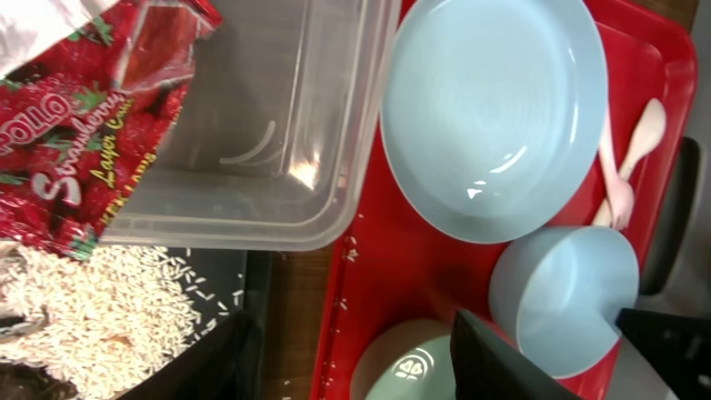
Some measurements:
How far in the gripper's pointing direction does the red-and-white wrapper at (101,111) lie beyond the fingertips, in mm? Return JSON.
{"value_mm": 48}
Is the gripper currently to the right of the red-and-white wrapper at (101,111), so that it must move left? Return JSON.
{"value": true}
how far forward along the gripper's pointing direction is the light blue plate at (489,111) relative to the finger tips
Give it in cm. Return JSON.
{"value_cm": 19.1}
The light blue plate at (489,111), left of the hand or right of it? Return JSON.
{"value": "right"}
